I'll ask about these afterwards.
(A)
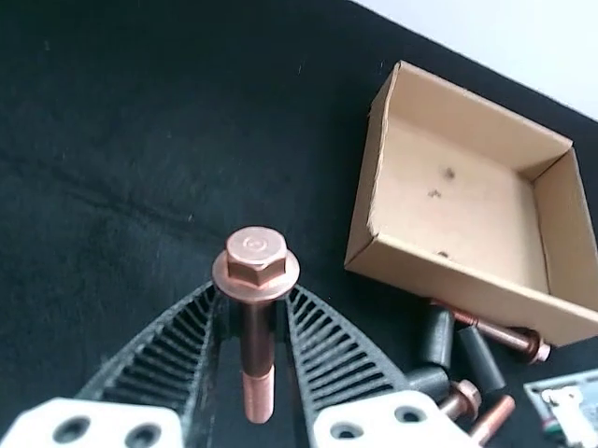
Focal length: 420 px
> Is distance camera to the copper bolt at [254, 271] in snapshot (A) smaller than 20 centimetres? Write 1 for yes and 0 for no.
1
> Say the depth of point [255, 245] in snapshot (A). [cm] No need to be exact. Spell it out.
Eleven centimetres
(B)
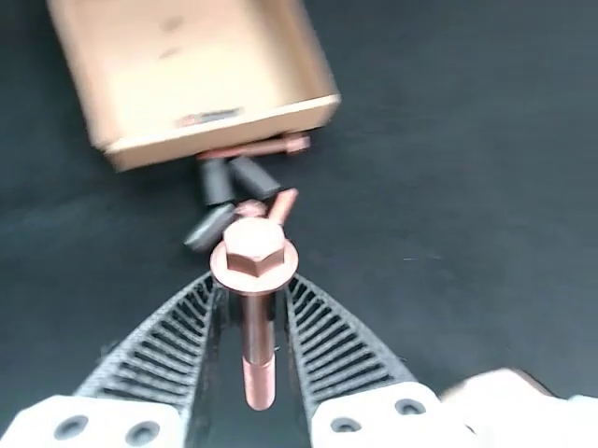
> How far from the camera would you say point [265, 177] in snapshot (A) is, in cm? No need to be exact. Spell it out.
Twenty-five centimetres
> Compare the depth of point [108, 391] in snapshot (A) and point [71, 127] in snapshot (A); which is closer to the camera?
Point [108, 391] in snapshot (A)
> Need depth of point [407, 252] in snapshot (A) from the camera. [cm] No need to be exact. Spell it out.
Twenty-one centimetres
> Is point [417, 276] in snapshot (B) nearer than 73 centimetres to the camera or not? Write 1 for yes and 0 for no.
1
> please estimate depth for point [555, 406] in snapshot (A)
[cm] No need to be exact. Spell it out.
Twenty-four centimetres
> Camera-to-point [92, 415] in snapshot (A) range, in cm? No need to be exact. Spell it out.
Seven centimetres
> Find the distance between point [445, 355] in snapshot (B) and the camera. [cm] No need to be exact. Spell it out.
Thirty-two centimetres
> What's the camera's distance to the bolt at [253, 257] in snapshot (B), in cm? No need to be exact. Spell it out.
Eleven centimetres
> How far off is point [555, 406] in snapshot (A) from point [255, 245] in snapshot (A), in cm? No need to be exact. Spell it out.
Twenty-two centimetres
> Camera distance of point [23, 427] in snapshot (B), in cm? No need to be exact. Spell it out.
Seven centimetres
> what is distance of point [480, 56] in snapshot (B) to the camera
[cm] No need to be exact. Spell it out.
Forty-one centimetres
